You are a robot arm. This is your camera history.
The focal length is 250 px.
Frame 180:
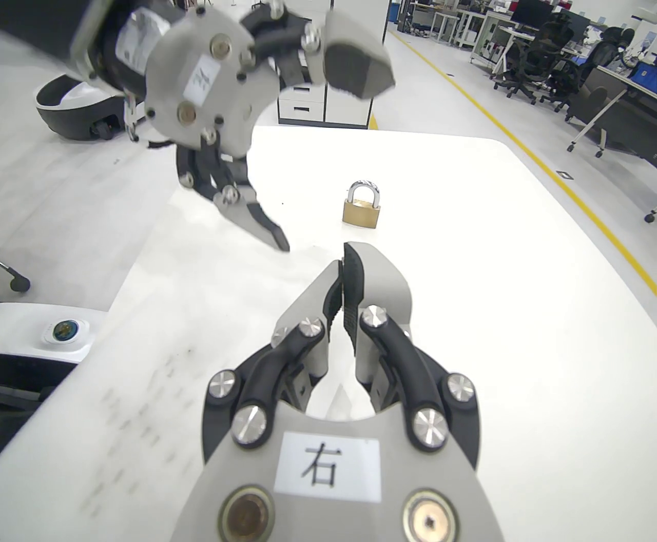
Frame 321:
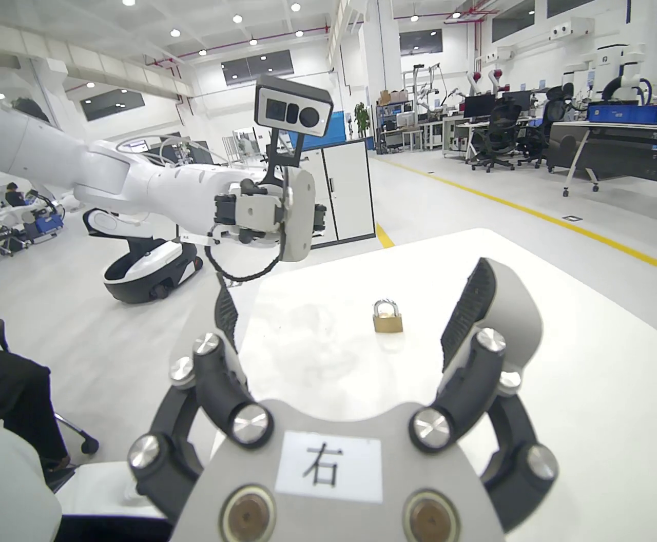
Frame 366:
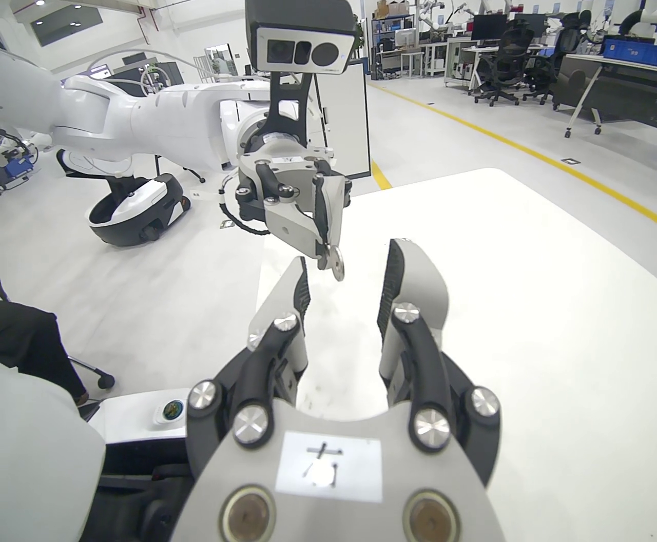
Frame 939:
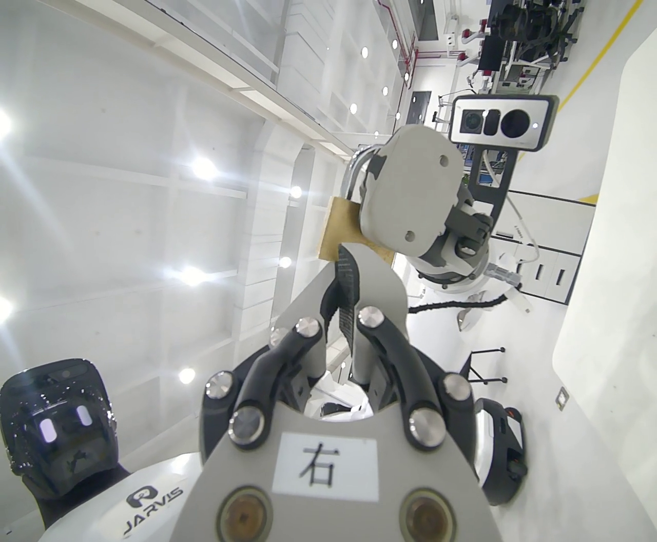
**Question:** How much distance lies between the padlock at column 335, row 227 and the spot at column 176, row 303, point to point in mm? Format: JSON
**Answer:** {"answer_mm": 3838}

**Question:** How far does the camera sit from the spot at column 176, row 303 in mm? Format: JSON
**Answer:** {"answer_mm": 3313}

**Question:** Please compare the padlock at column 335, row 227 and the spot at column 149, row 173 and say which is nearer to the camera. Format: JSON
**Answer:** {"answer": "padlock at column 335, row 227"}

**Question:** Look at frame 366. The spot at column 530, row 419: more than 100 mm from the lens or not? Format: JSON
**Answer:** {"answer": true}

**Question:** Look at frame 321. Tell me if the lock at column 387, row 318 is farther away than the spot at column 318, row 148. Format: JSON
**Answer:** {"answer": false}

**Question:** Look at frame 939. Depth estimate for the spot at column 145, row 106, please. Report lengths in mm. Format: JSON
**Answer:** {"answer_mm": 2422}

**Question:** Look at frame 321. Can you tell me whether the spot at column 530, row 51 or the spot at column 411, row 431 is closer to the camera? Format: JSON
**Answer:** {"answer": "spot at column 411, row 431"}

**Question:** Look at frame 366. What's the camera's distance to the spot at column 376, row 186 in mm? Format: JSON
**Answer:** {"answer_mm": 2151}

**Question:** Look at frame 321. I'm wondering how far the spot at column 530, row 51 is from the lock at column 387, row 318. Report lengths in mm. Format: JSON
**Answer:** {"answer_mm": 8429}

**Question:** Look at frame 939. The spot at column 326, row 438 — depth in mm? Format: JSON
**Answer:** {"answer_mm": 63}

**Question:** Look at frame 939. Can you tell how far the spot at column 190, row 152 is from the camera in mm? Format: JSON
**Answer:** {"answer_mm": 2896}

